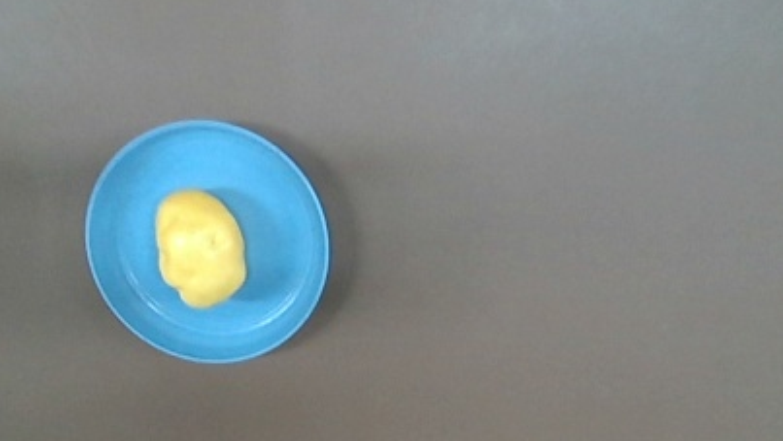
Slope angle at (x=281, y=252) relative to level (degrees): 5
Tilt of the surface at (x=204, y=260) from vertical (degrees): 80
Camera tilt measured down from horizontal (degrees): 78
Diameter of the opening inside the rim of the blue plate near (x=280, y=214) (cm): 18
